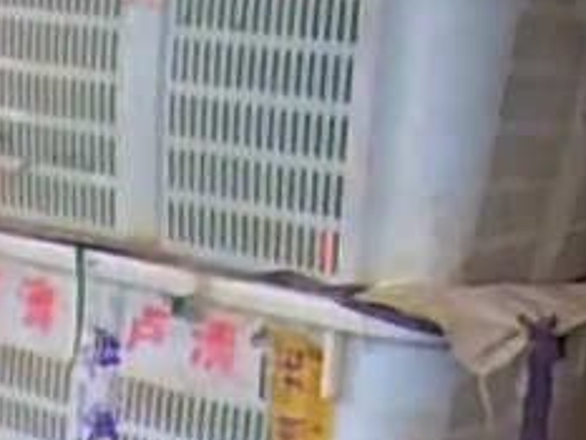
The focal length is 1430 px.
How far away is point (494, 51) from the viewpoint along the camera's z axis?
3.847ft

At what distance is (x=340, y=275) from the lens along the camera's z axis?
4.006 ft

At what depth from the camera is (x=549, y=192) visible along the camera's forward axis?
4.264 feet

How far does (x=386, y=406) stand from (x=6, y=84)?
547 mm

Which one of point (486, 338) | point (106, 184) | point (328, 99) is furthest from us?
point (106, 184)

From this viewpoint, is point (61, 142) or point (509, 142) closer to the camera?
point (509, 142)

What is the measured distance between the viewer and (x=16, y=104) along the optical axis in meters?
1.430

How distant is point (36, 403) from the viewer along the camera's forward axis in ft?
4.497

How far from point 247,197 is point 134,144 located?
13.4cm

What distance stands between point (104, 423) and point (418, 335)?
0.335 meters

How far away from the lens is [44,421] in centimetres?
136.2

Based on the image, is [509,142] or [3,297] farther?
[3,297]

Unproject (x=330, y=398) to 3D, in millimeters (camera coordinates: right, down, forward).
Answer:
(31, 149, 1189)

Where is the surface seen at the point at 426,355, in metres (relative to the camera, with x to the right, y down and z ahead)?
(0.107, 0.109, 1.155)

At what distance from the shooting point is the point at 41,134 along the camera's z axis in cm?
141.3

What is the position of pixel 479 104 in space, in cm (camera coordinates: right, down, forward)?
(15.2, -9.4, 118.2)

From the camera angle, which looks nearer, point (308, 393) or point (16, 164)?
point (308, 393)

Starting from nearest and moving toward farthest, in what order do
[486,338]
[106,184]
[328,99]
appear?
1. [486,338]
2. [328,99]
3. [106,184]

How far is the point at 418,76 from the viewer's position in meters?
1.194

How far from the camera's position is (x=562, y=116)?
1.286 metres

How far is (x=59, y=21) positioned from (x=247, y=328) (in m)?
0.386

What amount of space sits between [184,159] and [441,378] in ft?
1.063

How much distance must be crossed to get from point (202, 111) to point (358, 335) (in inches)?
11.03
